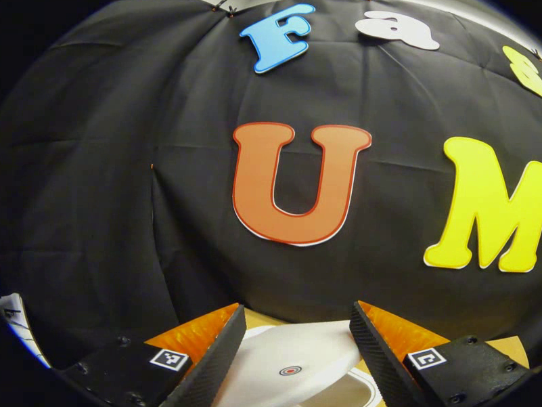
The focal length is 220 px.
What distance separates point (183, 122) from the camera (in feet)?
1.782

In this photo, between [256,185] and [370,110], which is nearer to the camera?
[370,110]

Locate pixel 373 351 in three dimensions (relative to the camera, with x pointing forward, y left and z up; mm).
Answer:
(76, -49, -86)

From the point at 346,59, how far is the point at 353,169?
0.324 meters

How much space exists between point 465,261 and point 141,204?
0.832 metres

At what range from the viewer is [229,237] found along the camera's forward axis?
508mm

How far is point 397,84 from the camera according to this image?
34.0 cm

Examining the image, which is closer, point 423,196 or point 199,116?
point 423,196

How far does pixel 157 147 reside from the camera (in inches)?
22.71

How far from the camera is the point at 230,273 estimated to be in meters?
0.529

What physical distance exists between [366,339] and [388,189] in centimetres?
33.9

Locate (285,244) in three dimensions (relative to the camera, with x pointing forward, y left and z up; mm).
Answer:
(450, -31, -98)

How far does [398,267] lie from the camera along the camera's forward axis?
355 mm

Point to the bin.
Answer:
(338, 403)

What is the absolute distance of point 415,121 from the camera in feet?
1.081

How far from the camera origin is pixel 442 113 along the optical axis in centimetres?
29.9

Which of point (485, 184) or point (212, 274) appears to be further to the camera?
point (212, 274)

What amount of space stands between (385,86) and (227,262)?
0.599 metres

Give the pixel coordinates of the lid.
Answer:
(287, 370)
